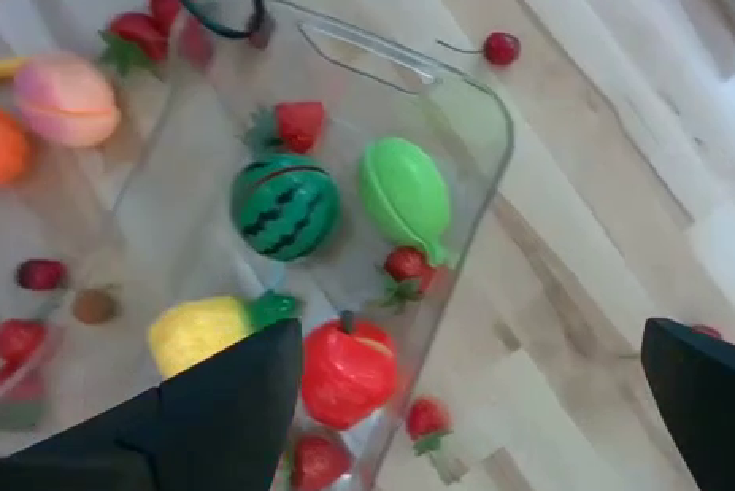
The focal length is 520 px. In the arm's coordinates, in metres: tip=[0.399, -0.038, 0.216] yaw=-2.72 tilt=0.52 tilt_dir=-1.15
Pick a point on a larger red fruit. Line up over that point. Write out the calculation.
Larger red fruit: pixel (351, 372)
Going straight down, the gripper lands at: (455, 336)
Error right in the image ≈ -0.057 m
Error up in the image ≈ -0.018 m
Image right, in the arm's axes = (cos(yaw), sin(yaw)) = (cos(-2.72), sin(-2.72)) = (-0.912, -0.409)
Image up, in the arm's axes = (-sin(yaw), cos(yaw)) = (0.409, -0.912)
Move = error right · image right + error up · image up = -0.057 · (-0.912, -0.409) + (-0.018) · (0.409, -0.912) = (0.045, 0.040) m
Goal = tip + move = (0.399, -0.038) + (0.045, 0.040) = (0.444, 0.002) m
Length of the move = √(0.045² + 0.040²) = 0.060 m
Already lined up (within 0.02 m)? 0.060 ≥ 0.02, so no
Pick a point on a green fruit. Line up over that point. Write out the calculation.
Green fruit: pixel (400, 181)
Going straight down, the gripper lands at: (455, 336)
Error right in the image ≈ -0.033 m
Error up in the image ≈ 0.087 m
Image right, in the arm's axes = (cos(yaw), sin(yaw)) = (cos(-2.72), sin(-2.72)) = (-0.912, -0.409)
Image up, in the arm's axes = (-sin(yaw), cos(yaw)) = (0.409, -0.912)
Move = error right · image right + error up · image up = -0.033 · (-0.912, -0.409) + 0.087 · (0.409, -0.912) = (0.066, -0.066) m
Goal = tip + move = (0.399, -0.038) + (0.066, -0.066) = (0.465, -0.104) m
Length of the move = √(0.066² + (-0.066)²) = 0.093 m
Already lined up (within 0.02 m)? 0.093 ≥ 0.02, so no
